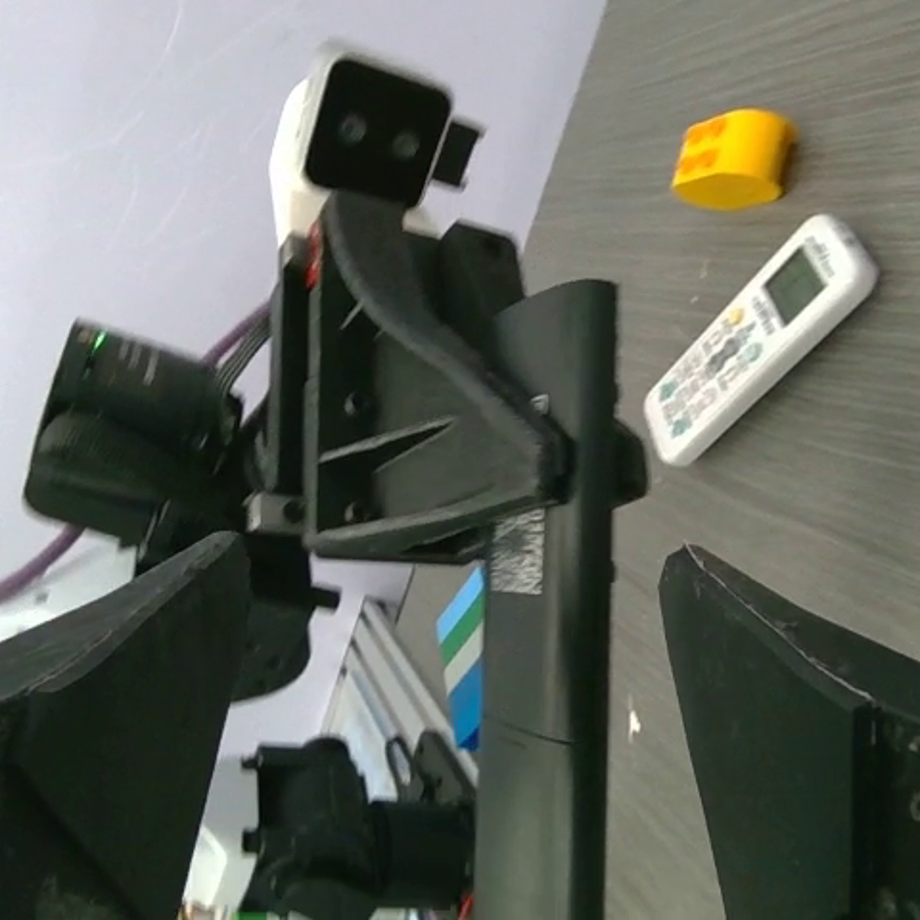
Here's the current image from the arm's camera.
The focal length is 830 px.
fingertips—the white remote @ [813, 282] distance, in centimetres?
Straight-line range from the fingertips to the white remote: 26.9 cm.
